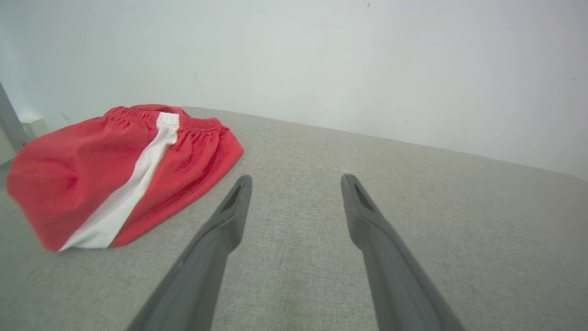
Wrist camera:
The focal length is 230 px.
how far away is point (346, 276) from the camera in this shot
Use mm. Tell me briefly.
About 192 millimeters from the camera.
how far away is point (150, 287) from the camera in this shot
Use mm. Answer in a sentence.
It's roughly 169 millimeters from the lens.
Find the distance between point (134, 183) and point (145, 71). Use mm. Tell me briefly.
About 563 millimeters apart.
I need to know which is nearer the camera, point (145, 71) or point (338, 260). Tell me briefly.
Going with point (338, 260).
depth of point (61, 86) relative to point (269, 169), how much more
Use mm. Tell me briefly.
336 millimeters farther.
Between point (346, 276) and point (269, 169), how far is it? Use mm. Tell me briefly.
158 millimeters
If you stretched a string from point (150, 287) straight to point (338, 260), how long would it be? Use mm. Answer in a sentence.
It's about 156 millimeters.
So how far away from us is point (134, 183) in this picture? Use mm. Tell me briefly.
191 millimeters or so.
